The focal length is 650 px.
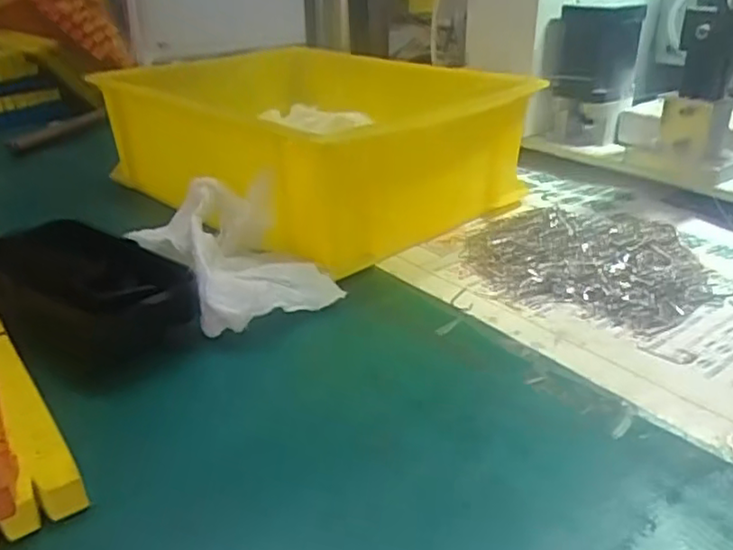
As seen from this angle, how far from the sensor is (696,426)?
0.218 meters

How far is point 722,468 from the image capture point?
0.199 m

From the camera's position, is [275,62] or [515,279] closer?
[515,279]

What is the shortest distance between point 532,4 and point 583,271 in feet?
1.204

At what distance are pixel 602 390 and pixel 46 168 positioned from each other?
1.638 feet

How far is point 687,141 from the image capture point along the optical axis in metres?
0.381

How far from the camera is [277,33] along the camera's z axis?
0.707 metres

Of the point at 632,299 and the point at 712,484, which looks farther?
the point at 632,299

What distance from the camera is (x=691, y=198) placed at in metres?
0.385

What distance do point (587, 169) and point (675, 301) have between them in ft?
0.526

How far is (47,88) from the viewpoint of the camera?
2.067 ft

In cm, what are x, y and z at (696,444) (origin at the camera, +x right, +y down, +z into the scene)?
(10.6, 5.4, 20.9)

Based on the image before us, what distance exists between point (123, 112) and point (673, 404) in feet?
1.110

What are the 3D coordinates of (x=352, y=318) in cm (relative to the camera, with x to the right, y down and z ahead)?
(-0.6, 1.9, 28.1)

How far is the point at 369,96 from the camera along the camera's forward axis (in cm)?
49.0

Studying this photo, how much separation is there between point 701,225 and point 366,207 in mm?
201

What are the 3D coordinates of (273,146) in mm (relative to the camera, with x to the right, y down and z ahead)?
(-42, -58, 296)

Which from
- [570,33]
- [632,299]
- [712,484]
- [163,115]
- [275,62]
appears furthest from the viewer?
[275,62]

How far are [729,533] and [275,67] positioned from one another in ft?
1.401

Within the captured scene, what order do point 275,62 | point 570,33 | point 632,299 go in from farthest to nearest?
1. point 275,62
2. point 570,33
3. point 632,299

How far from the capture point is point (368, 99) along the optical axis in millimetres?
492

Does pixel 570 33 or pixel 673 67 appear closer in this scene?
pixel 570 33

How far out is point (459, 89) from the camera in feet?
1.358
